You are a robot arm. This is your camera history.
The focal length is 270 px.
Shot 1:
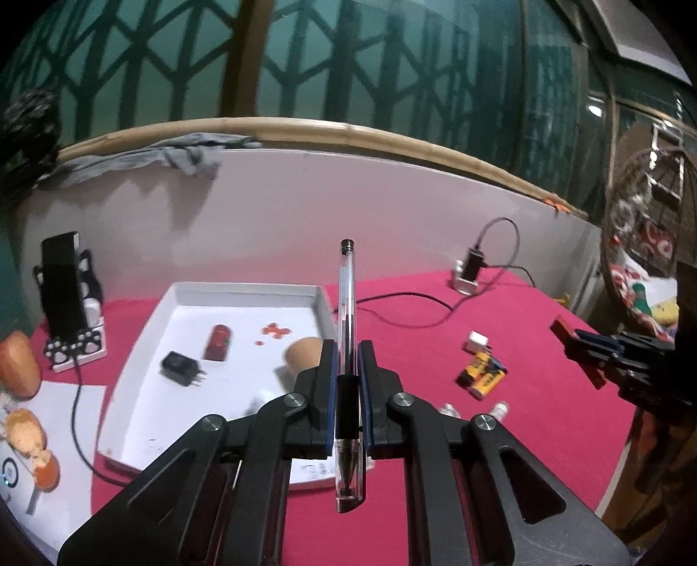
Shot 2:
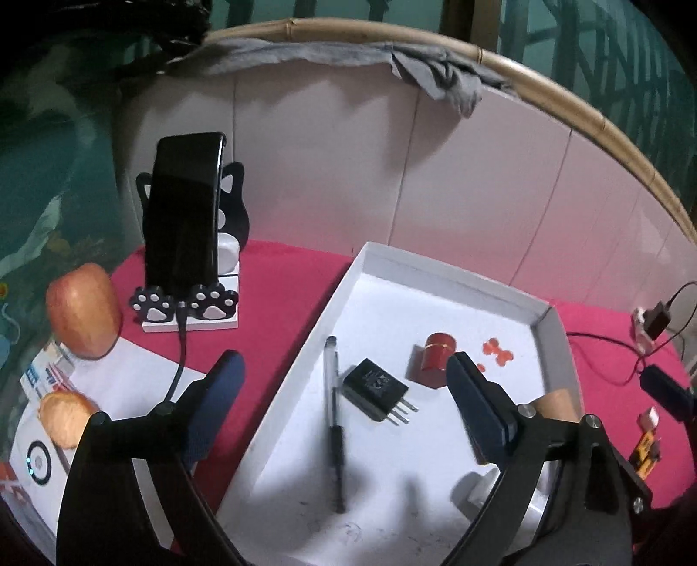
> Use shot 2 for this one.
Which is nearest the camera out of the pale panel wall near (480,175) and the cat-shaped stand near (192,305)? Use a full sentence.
Depth-wise, of the pale panel wall near (480,175) and the cat-shaped stand near (192,305), the nearer is the cat-shaped stand.
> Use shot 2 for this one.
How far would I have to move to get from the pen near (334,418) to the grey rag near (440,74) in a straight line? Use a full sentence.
The segment joining the pen near (334,418) and the grey rag near (440,74) has a length of 31.5 cm.
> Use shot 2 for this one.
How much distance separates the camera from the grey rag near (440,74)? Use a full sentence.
The depth of the grey rag near (440,74) is 18.7 cm.
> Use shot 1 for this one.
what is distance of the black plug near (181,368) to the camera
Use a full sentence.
Looking through the camera, the black plug near (181,368) is about 25.5 cm away.
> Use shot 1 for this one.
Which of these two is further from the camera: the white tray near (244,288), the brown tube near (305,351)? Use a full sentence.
Of the white tray near (244,288) and the brown tube near (305,351), the more remote from the camera is the white tray.
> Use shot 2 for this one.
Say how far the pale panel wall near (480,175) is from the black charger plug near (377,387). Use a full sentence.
In the real scene, the pale panel wall near (480,175) and the black charger plug near (377,387) are separated by 24.6 cm, point to point.
